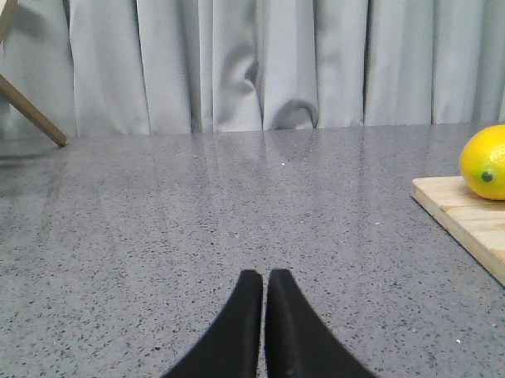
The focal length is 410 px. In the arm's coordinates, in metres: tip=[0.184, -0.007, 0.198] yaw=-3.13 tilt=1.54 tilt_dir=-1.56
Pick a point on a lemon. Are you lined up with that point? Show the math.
Lemon: pixel (497, 162)
Where the gripper would land if lowered straight down: below the image
Gap right in the image ≈ 0.186 m
Gap up in the image ≈ 0.210 m
Image right, in the arm's axes = (cos(yaw), sin(yaw)) = (cos(-3.13), sin(-3.13)) = (-1.000, -0.012)
Image up, in the arm's axes = (-sin(yaw), cos(yaw)) = (0.012, -1.000)
Move = gap right * image right + gap up * image up = 0.186 * (-1.000, -0.012) + 0.210 * (0.012, -1.000) = (-0.183, -0.212) m
New position = tip + move = (0.184, -0.007) + (-0.183, -0.212) = (0.001, -0.219) m
Length of the move = sqrt((-0.183)^2 + (-0.212)^2) = 0.280 m
Lined up (within 0.02 m)? 0.280 >= 0.02, so no
